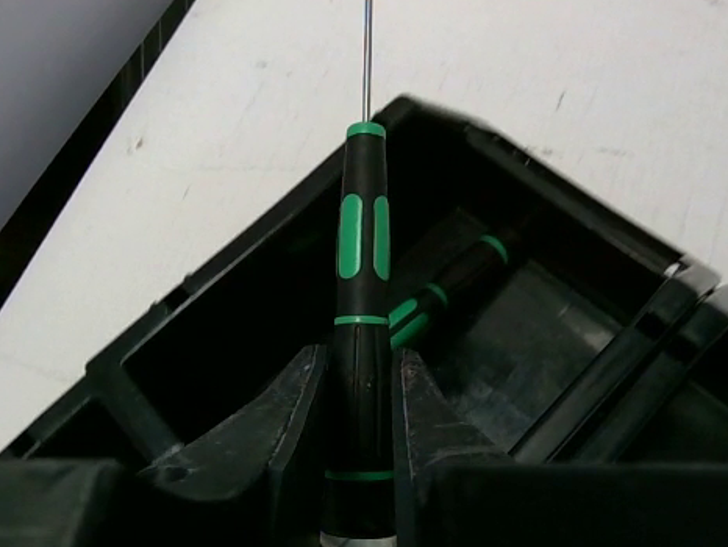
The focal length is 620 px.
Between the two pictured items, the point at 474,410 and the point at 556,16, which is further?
the point at 556,16

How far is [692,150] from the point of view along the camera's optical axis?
0.900 ft

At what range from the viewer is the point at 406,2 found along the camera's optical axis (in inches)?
13.88

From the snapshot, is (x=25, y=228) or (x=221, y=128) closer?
(x=221, y=128)

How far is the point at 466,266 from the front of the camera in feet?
0.80

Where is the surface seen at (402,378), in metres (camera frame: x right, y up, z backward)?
(0.007, -0.021, -0.118)

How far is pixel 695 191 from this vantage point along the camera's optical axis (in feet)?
0.87

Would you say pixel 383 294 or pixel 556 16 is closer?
pixel 383 294

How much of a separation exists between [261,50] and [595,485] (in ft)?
1.18

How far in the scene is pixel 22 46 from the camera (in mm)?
329

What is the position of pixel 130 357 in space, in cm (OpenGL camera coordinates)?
(-7.1, -2.6, -18.8)

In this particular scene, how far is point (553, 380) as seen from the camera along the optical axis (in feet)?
0.78

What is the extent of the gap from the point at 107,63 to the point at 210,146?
0.11 meters

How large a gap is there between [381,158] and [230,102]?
215 millimetres

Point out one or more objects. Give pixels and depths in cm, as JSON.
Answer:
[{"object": "tray", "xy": [553, 188], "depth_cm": 23.2}]

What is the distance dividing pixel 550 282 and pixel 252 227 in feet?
0.42

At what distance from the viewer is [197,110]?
347mm

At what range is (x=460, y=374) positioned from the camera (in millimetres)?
247
